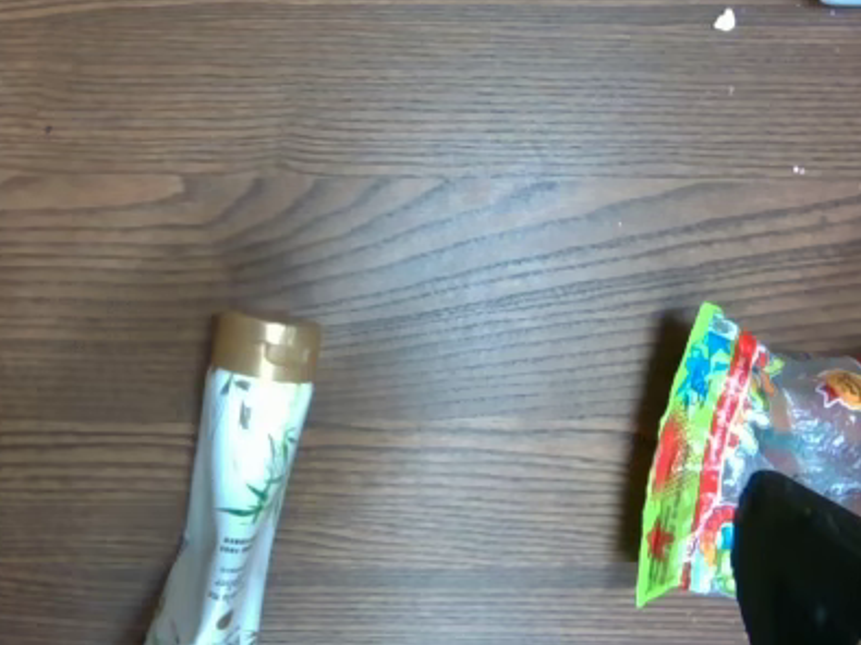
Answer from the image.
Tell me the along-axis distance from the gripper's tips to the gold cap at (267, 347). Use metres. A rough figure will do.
0.18 m
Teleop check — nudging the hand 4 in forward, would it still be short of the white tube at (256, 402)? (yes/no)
yes
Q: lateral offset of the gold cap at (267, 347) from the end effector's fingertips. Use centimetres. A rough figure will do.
4 cm left
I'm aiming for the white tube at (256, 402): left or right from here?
left
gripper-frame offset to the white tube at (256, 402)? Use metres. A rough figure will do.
0.04 m left, then 0.11 m down, then 0.17 m forward
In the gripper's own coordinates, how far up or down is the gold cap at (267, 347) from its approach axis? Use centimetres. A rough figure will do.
10 cm down
